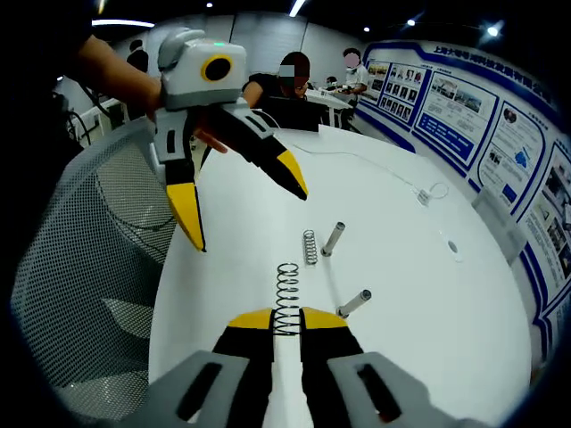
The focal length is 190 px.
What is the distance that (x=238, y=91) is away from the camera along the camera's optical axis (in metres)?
0.146

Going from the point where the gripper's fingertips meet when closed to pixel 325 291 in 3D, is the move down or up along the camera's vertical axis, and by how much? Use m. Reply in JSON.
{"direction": "down", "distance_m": 0.026}

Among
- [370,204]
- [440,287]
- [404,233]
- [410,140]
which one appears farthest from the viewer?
[410,140]

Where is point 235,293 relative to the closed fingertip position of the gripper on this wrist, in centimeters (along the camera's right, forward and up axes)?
(-6.4, 7.1, -2.1)

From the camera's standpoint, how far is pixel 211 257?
223 millimetres

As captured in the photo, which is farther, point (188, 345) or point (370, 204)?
point (370, 204)

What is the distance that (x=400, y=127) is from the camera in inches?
95.65

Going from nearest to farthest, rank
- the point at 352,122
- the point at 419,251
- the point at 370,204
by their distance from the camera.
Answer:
the point at 419,251
the point at 370,204
the point at 352,122

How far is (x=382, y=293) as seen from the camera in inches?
8.99

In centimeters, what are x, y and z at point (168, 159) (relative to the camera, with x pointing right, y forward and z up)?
(-8.7, 10.9, 4.4)

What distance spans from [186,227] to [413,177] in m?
0.730

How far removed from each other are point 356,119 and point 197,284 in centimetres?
472.8

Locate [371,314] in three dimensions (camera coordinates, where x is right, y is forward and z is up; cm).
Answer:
(10.7, 20.4, -12.1)

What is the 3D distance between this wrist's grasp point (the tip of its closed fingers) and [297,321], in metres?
0.080

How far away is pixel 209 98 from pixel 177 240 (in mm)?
186

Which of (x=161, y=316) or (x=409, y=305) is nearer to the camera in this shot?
(x=161, y=316)

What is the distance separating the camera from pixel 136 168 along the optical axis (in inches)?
9.10

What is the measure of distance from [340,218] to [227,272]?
0.210 meters

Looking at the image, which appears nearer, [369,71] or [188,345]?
[188,345]

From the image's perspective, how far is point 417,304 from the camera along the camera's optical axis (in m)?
0.220

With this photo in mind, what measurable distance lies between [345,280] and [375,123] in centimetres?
389.0

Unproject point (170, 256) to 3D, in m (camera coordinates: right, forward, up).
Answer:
(-0.155, 0.208, -0.047)

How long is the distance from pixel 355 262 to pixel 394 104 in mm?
3501

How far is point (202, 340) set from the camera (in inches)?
5.89

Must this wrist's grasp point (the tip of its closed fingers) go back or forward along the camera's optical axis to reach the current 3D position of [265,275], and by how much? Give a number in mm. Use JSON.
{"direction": "forward", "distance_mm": 97}

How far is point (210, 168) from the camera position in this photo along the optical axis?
36.2 centimetres

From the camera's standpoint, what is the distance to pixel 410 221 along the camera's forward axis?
36.8 centimetres
